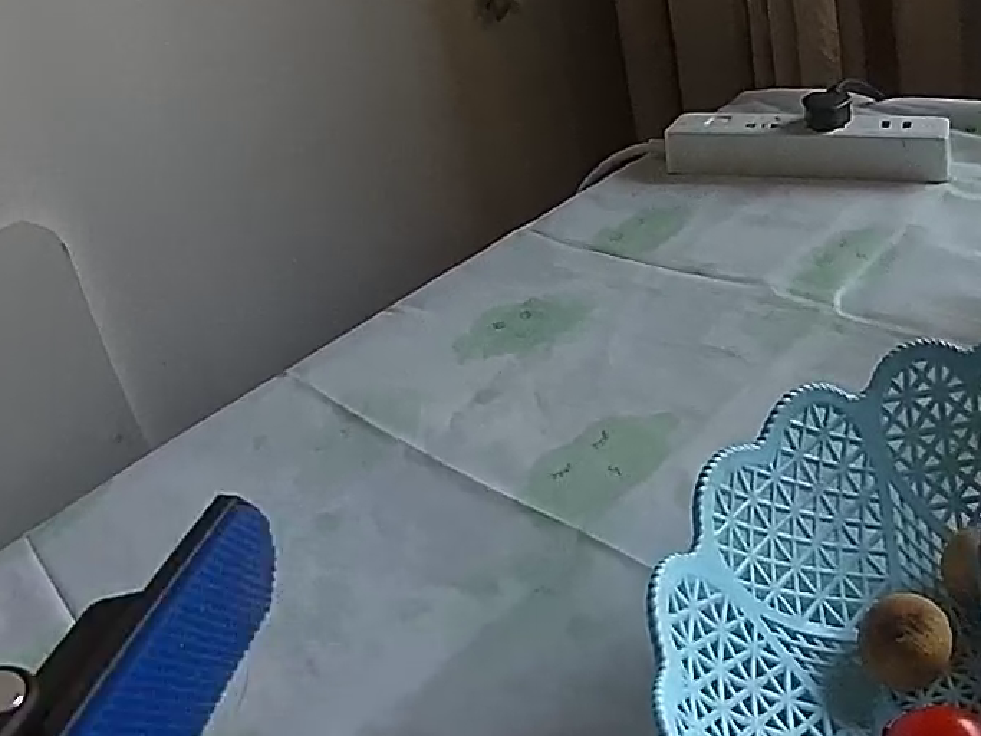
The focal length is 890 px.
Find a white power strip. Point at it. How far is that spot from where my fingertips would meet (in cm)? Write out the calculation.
Where the fingertips would meet: pixel (617, 491), depth ≈ 13.1 cm
White power strip: pixel (911, 150), depth ≈ 52.4 cm
Ahead = object depth - fingertip depth = 52.4 - 13.1 = 39.3 cm
Right of the fingertips ≈ 18.1 cm
Down from the fingertips ≈ -10.2 cm
Distance = sqrt(ahead^2 + right^2 + down^2) = sqrt(39.3^2 + 18.1^2 + (-10.2)^2) = 44.5 cm
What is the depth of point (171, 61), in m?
0.611
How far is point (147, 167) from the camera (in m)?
0.610
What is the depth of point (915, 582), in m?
0.243
